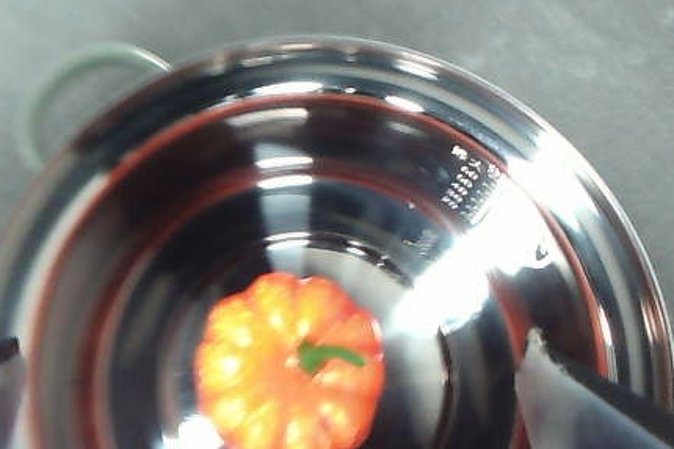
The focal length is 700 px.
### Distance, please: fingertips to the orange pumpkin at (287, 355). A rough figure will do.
~13 cm

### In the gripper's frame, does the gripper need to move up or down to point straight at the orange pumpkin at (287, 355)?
down

